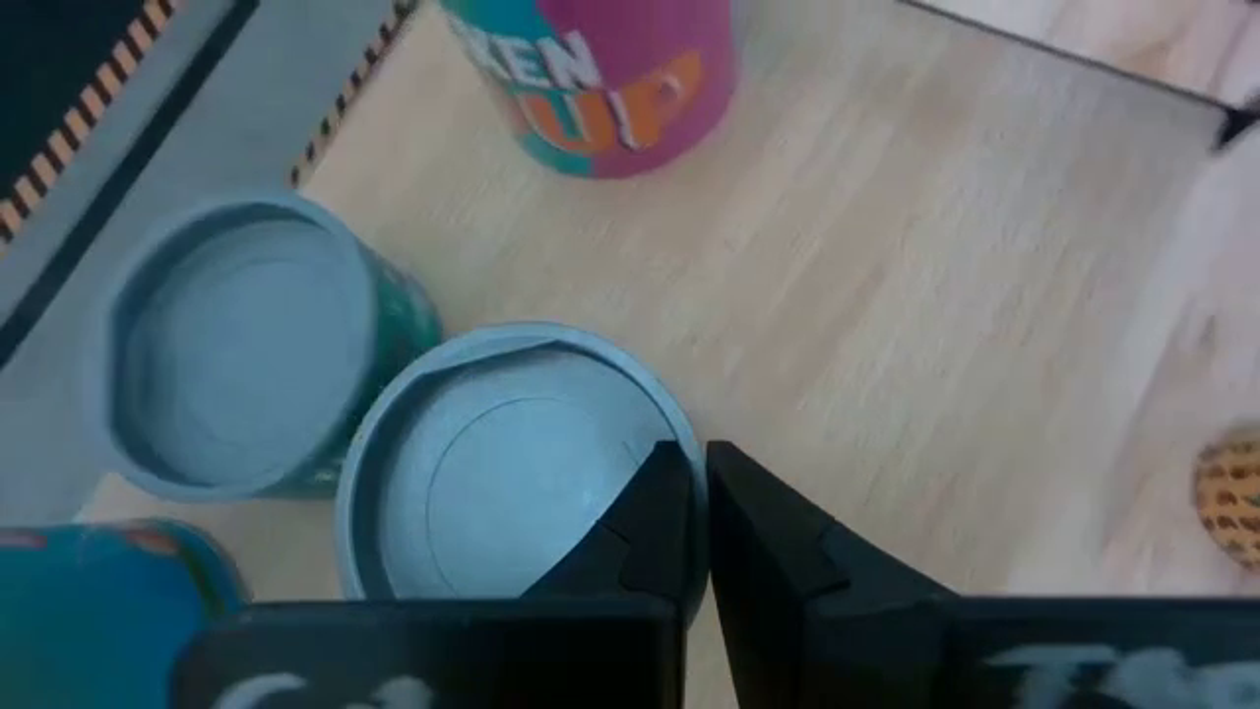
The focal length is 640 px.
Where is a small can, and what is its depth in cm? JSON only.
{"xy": [268, 323], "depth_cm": 13.0}
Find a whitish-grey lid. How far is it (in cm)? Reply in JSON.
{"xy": [508, 434], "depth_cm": 11.6}
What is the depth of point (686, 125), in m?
0.143
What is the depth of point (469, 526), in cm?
11.5
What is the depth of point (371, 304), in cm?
12.3
